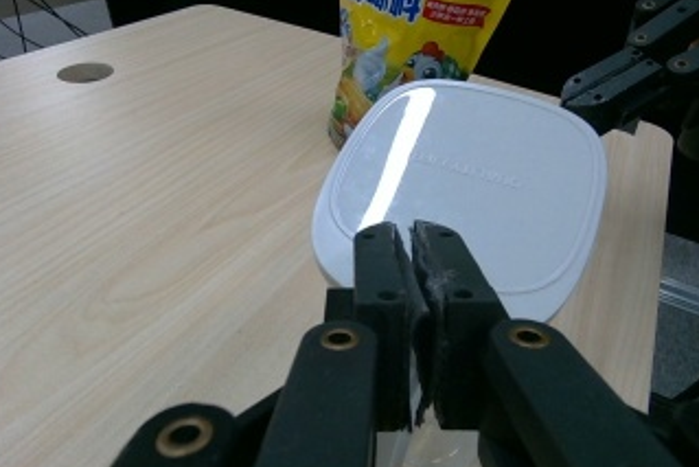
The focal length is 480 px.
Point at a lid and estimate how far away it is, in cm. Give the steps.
Position in the image: (467, 156)
Edges: (330, 171), (600, 218)
Apparent size = √((600 - 330)² + (218 - 171)²) = 274 px
Physical size ≈ 8.5 cm
Distance = focal length · physical size / apparent size = 480 · 8.5 / 274 = 14.9 cm
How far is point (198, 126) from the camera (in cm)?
38.8
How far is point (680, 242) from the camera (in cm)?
125.3
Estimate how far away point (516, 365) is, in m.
0.07
